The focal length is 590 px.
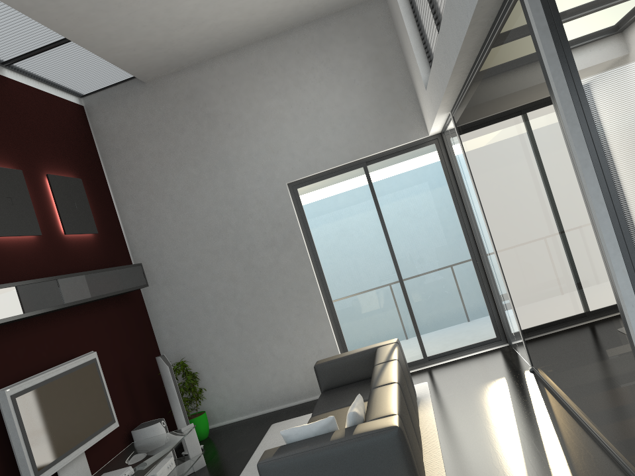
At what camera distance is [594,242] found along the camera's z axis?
2732mm

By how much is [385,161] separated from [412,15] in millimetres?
1875

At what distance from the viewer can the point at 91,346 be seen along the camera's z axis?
6152 mm

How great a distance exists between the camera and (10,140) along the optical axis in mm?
5916

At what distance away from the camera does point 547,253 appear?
369cm

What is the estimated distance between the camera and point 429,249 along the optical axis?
7.28m

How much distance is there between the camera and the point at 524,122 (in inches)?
129

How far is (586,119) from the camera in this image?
2.57 meters

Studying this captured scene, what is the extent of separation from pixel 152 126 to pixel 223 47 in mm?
1379

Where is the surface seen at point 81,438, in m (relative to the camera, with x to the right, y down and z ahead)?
(-2.10, 1.78, 5.20)

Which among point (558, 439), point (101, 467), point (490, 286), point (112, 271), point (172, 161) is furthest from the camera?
point (172, 161)

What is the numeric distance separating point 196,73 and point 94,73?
122cm

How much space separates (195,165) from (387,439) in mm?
5002

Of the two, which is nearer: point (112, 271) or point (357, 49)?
point (112, 271)

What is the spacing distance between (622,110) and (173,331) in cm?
624

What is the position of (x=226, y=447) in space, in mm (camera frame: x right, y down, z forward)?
(-1002, 2320, 6478)

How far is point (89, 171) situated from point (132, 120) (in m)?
0.87

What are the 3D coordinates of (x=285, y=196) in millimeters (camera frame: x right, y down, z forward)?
(-399, -515, 7373)

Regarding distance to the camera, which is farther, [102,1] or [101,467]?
[101,467]

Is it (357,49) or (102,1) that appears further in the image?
(357,49)

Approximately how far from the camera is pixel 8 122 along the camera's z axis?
598 cm

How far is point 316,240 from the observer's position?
293 inches

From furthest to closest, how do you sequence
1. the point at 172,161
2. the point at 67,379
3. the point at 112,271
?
1. the point at 172,161
2. the point at 112,271
3. the point at 67,379
